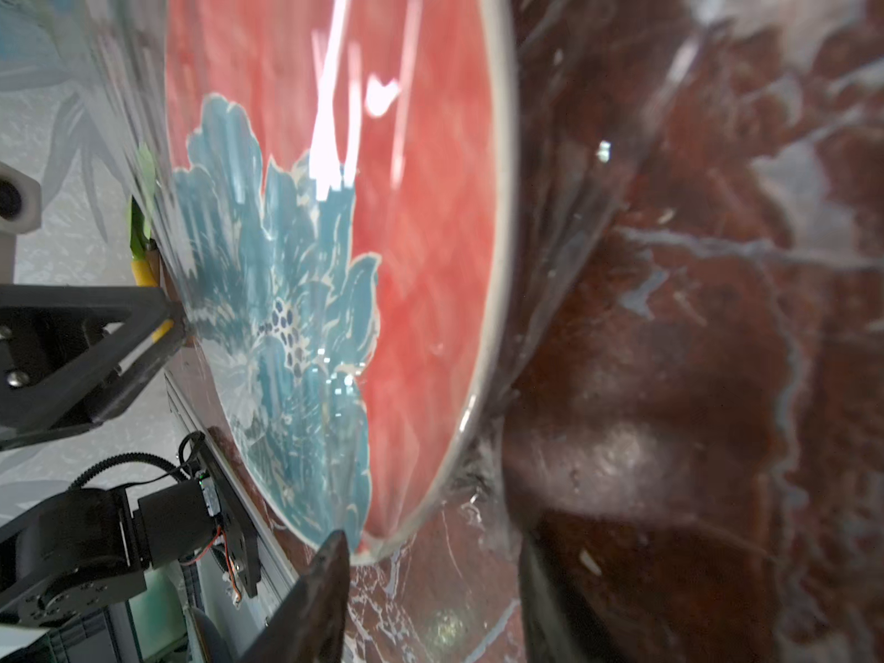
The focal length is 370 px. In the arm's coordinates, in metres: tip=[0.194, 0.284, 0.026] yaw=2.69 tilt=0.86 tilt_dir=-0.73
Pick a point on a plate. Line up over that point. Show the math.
Plate: pixel (341, 111)
Going straight down, the gripper lands at: (482, 510)
Offset right in the image ≈ -0.038 m
Offset up in the image ≈ 0.101 m
Image right, in the arm's axes = (cos(yaw), sin(yaw)) = (cos(2.69), sin(2.69)) = (-0.900, 0.436)
Image up, in the arm's axes = (-sin(yaw), cos(yaw)) = (-0.436, -0.900)
Move = offset right · image right + offset up · image up = -0.038 · (-0.900, 0.436) + 0.101 · (-0.436, -0.900) = (-0.010, -0.107) m
New position = tip + move = (0.194, 0.284) + (-0.010, -0.107) = (0.184, 0.177) m
Length of the move = √((-0.010)² + (-0.107)²) = 0.107 m
Lined up already (within 0.02 m)? 0.107 ≥ 0.02, so no
